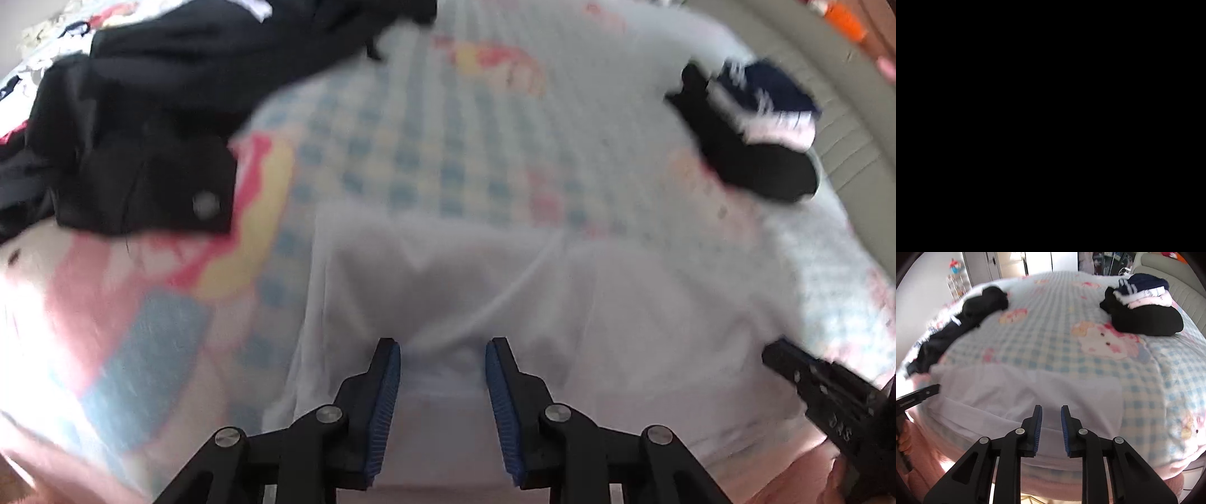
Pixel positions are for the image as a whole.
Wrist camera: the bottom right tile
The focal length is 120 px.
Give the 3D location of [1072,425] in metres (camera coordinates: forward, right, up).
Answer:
(0.085, 0.017, -0.036)

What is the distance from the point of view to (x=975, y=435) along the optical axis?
131 millimetres

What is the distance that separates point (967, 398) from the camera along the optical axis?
161 millimetres

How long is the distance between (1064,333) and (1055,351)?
6.9 centimetres

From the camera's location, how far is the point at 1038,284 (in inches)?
24.35

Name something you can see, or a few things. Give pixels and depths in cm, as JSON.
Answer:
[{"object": "checked cartoon bedspread", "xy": [1055, 333], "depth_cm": 26.9}]

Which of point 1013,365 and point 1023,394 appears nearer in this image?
point 1023,394

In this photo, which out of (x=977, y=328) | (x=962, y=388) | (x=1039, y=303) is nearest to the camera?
(x=962, y=388)

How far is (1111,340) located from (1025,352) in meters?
0.204

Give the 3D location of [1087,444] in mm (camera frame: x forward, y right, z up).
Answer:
(62, 23, -40)

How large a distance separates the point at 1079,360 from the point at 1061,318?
170mm

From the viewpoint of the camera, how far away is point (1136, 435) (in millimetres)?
124

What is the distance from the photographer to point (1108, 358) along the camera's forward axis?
0.213m

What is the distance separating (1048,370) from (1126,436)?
0.548 ft

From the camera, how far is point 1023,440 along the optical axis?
0.070 meters

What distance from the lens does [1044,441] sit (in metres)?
0.125

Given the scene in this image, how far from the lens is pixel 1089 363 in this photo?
20.9cm

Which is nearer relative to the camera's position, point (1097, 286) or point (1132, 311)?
point (1132, 311)
